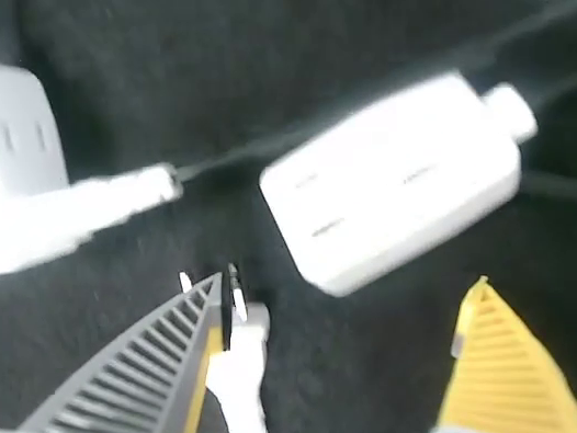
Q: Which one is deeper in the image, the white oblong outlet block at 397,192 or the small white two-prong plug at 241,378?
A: It would be the small white two-prong plug.
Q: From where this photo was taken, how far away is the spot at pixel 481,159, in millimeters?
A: Roughly 102mm.
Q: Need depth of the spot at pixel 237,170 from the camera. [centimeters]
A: 13.1cm or so.
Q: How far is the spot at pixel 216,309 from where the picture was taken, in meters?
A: 0.112m or so.
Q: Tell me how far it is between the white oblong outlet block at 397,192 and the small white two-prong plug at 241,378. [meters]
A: Approximately 0.065m.
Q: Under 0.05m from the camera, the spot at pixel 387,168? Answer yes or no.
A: No.
